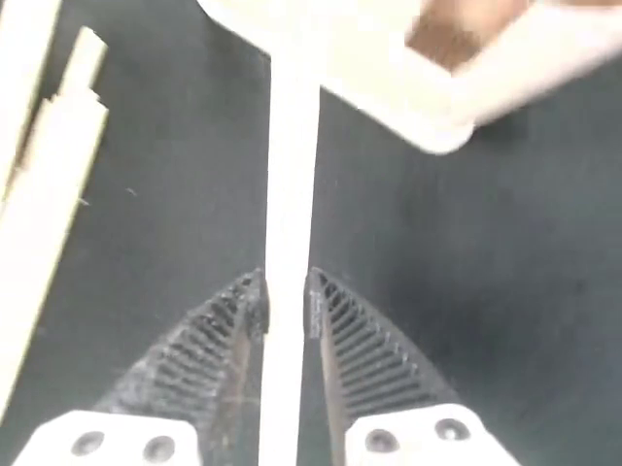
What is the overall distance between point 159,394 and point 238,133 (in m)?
0.14

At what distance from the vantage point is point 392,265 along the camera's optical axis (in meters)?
0.21

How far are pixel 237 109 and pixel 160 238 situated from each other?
0.224 feet

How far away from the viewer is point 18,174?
0.639 feet

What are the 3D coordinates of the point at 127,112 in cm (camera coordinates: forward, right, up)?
(19.7, -7.9, 5.1)

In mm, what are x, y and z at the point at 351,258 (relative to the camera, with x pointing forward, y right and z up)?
(206, 21, -15)

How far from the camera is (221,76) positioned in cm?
20.1

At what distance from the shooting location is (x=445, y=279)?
209mm

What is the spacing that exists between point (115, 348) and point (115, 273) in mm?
33

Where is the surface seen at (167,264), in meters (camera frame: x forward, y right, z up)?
(0.199, -0.062, -0.017)

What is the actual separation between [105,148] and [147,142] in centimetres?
1.8

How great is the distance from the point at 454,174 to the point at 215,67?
12.2 centimetres

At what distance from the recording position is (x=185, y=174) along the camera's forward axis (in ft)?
0.66

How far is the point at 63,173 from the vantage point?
7.71 inches

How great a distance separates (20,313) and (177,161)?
9.5cm

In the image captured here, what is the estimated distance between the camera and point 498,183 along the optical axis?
0.21m

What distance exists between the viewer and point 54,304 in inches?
7.70

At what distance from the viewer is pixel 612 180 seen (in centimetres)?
21.7
